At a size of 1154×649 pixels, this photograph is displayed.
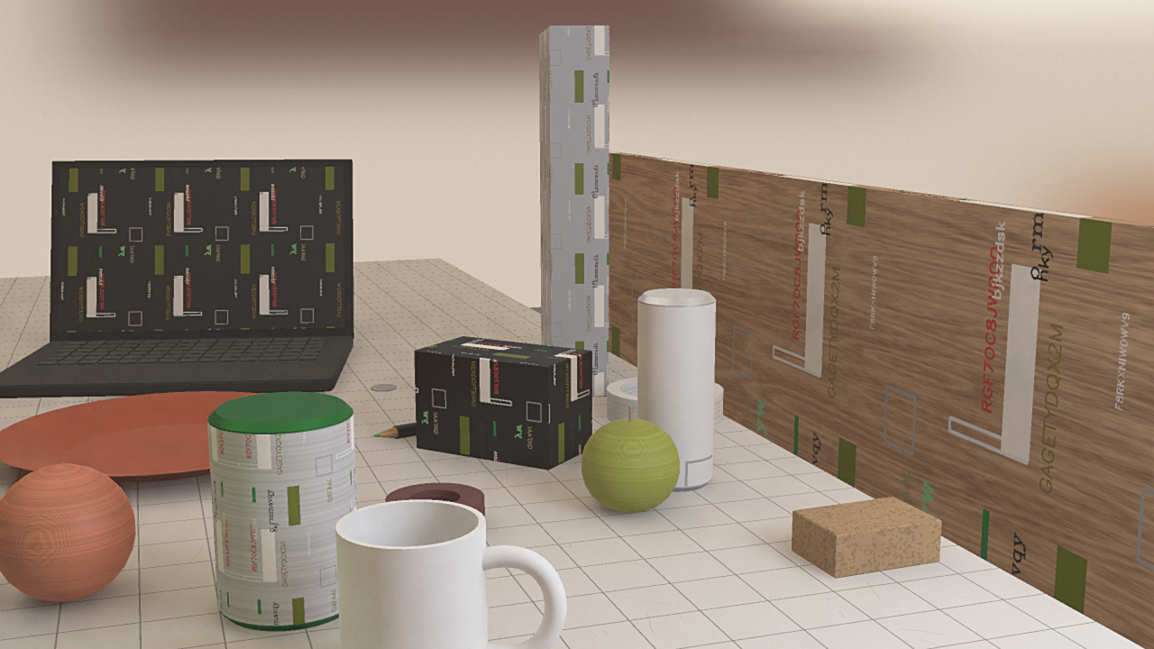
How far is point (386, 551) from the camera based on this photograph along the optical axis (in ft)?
1.80

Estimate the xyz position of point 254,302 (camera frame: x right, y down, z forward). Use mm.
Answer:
(-342, -23, 1375)

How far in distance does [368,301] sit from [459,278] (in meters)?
0.22

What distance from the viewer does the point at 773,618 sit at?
67.6cm

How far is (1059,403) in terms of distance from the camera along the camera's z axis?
1.07m

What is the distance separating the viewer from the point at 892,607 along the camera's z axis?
69.1cm

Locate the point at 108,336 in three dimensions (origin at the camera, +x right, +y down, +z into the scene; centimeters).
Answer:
(-49.2, 1.3, 136.1)

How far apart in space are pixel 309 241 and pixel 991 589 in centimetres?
87.7

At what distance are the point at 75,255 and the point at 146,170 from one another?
0.12 metres

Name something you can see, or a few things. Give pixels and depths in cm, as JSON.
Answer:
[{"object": "ball", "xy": [65, 533], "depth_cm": 66.7}]

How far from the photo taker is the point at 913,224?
1252mm

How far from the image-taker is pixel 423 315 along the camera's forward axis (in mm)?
1569

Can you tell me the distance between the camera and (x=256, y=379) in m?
1.18

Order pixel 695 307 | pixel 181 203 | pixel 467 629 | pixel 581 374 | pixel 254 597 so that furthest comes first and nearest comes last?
pixel 181 203, pixel 581 374, pixel 695 307, pixel 254 597, pixel 467 629

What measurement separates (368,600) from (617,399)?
52.2 centimetres

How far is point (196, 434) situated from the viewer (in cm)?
102.0

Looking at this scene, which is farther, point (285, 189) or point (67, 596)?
point (285, 189)

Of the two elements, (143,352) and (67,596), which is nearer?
(67,596)
